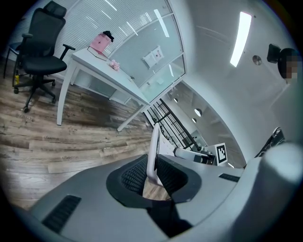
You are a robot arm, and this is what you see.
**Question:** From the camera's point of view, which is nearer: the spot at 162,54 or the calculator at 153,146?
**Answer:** the calculator at 153,146

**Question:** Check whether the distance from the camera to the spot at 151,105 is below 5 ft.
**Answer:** no

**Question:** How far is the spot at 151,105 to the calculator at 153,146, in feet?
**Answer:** 9.8 ft

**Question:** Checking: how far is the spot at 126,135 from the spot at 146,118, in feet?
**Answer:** 5.7 ft

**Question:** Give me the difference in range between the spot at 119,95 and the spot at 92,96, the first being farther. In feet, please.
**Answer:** 1.9 ft

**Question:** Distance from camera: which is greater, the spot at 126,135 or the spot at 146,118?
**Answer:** the spot at 146,118

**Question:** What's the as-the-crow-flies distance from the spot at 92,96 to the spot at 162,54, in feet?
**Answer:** 6.3 ft

